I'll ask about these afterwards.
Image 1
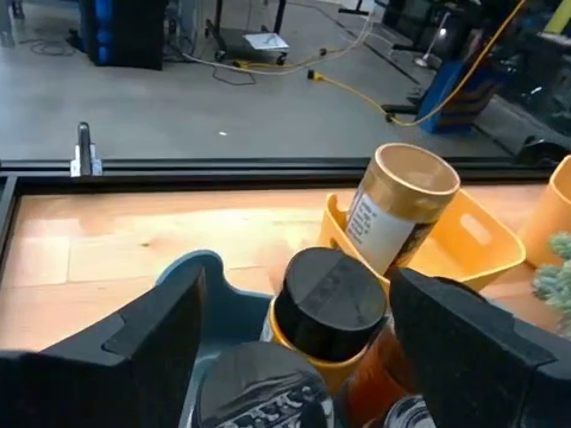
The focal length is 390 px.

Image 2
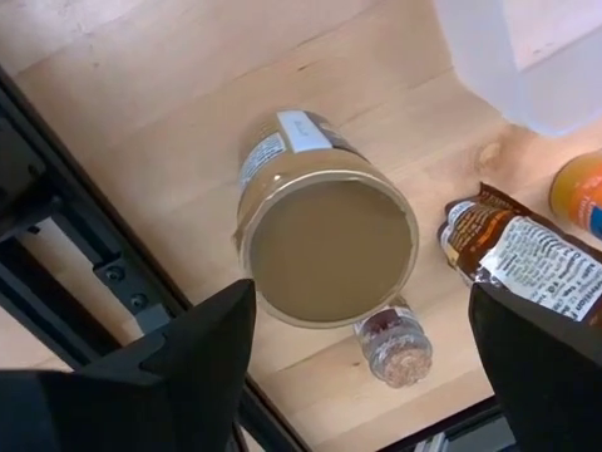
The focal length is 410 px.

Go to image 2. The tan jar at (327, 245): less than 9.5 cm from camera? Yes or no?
No.
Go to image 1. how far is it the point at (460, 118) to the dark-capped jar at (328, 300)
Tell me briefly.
About 329.1 cm.
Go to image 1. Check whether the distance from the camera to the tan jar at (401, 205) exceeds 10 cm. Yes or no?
Yes.
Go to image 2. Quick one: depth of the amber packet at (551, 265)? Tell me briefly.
About 18.5 cm.
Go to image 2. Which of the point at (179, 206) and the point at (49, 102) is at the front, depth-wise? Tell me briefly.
The point at (49, 102) is nearer.
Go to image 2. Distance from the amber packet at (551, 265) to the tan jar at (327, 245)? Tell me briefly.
~12.2 cm
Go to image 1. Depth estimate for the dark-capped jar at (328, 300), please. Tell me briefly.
Maybe 16.1 cm.
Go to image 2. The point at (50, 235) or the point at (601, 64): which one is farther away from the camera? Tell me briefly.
The point at (50, 235) is deeper.
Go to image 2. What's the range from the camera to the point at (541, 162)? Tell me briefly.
25.3 cm from the camera.
